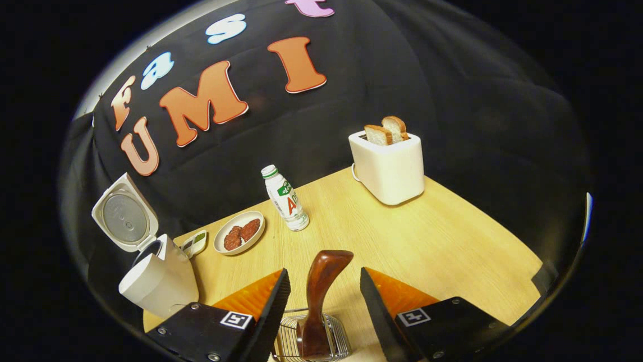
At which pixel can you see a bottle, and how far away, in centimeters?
(286, 199), 40.3 centimeters

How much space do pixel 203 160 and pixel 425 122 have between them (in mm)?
1001

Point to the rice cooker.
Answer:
(157, 275)

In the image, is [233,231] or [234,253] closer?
[234,253]

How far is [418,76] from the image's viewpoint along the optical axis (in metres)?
0.59

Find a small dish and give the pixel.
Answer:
(196, 243)

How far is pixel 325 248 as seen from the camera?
1.146 ft

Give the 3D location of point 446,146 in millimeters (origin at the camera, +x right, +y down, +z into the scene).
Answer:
(576, -193, 668)

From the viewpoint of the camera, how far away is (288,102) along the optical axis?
605 millimetres

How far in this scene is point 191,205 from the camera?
711mm

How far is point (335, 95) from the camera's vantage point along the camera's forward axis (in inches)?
24.47

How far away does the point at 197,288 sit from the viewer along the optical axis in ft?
1.06

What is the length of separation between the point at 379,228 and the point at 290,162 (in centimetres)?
47.8

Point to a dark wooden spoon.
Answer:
(320,297)

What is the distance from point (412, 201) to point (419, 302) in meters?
0.35

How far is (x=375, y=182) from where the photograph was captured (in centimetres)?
40.2

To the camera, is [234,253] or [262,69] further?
[262,69]

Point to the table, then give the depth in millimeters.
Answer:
(438, 238), 261 millimeters

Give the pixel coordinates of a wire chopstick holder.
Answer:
[340,339]

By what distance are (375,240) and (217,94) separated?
2.445ft

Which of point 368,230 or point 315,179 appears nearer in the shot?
point 368,230

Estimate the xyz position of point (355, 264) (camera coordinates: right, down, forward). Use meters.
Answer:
(0.061, 0.169, 0.288)

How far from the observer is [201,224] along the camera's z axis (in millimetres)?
771
